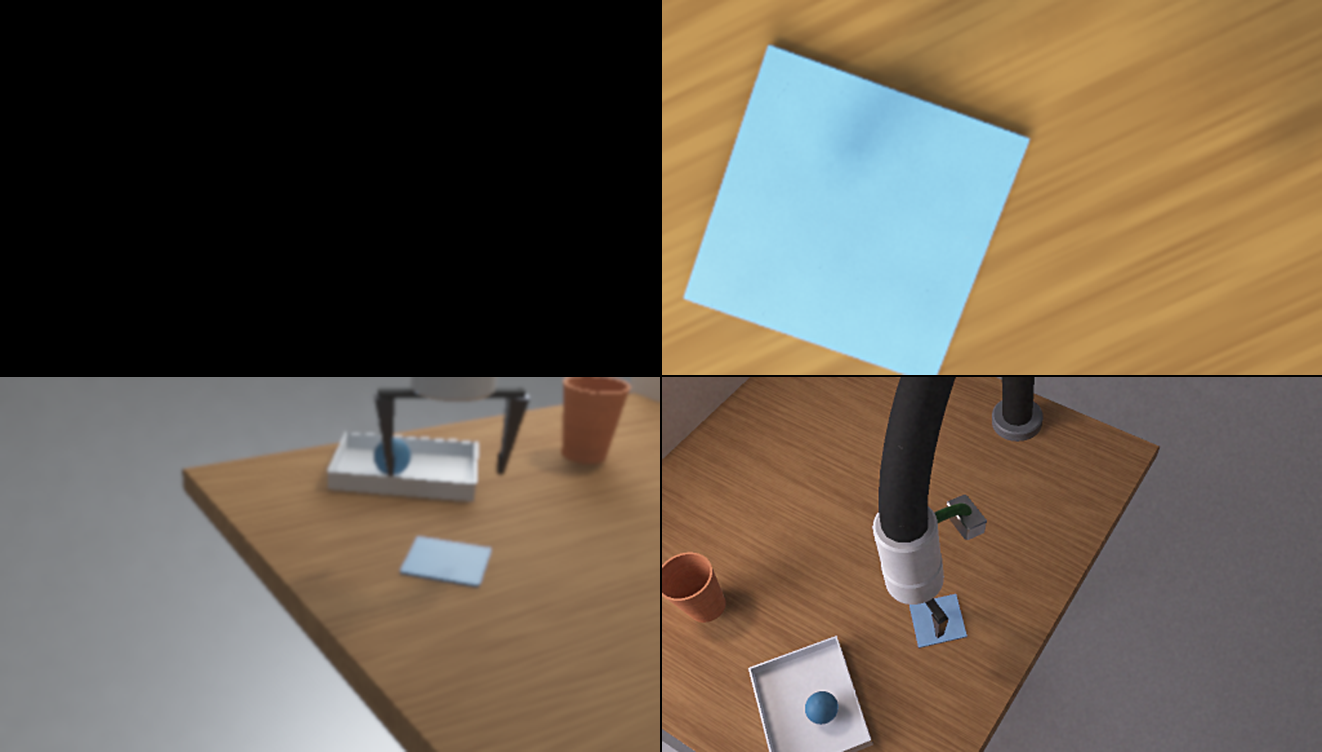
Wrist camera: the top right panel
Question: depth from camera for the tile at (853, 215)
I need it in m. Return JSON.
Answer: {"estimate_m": 0.218}

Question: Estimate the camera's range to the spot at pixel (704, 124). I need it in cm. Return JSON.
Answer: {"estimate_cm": 21.1}

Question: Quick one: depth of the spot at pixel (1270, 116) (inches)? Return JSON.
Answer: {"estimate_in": 9.1}

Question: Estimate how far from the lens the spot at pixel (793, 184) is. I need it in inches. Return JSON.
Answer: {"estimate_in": 8.4}

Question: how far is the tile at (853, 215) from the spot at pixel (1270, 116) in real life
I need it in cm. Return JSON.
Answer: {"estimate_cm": 11.3}

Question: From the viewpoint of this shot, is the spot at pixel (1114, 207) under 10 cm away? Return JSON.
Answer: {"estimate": false}

